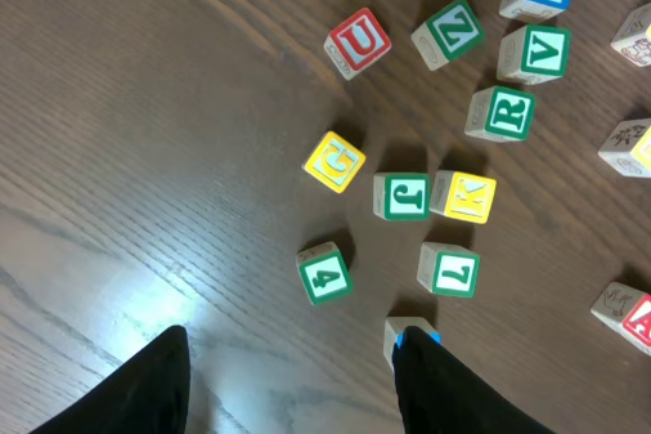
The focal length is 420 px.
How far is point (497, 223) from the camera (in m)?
0.306
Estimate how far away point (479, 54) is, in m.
0.293
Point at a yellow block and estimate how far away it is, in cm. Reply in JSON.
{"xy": [333, 164], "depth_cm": 26.8}
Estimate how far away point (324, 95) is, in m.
0.293
